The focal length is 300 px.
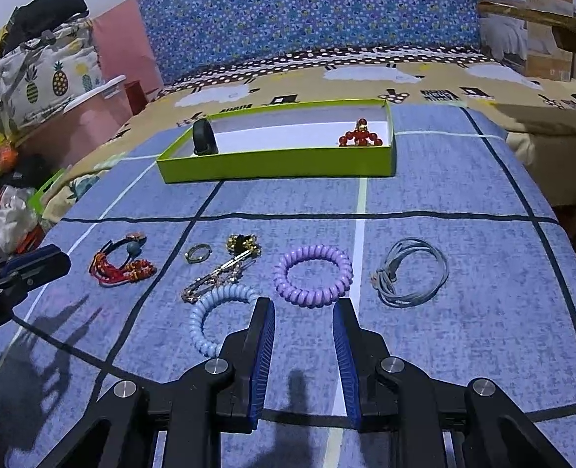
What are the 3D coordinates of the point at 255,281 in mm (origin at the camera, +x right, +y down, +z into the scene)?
(-23, 34, 216)

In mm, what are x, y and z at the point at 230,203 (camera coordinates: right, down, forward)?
(-57, -30, 298)

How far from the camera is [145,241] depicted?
27.8cm

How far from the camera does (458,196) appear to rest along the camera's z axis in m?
0.242

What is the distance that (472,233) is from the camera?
205mm

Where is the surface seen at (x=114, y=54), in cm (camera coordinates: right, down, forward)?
(-99.8, -101.0, 129.8)

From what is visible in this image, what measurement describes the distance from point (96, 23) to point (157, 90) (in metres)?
0.631

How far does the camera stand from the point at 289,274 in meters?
0.215

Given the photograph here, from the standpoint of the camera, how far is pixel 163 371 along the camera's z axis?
0.167 m

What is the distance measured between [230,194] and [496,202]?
10.30 inches

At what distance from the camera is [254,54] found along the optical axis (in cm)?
130.7

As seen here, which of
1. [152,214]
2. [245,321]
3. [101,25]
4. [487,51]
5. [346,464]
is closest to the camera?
[346,464]

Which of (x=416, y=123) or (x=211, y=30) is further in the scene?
(x=211, y=30)

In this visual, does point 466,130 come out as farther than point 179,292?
Yes

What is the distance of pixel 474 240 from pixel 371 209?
0.090 m

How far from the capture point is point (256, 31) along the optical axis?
1.225 meters

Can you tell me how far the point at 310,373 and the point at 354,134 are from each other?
0.263 m

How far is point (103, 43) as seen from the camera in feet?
4.092

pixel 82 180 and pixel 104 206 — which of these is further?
pixel 82 180

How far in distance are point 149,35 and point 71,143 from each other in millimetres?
770

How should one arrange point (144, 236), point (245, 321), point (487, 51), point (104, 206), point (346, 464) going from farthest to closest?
point (487, 51) > point (104, 206) > point (144, 236) > point (245, 321) > point (346, 464)

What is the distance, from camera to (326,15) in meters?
1.137

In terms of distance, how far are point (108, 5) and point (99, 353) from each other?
1.859 meters
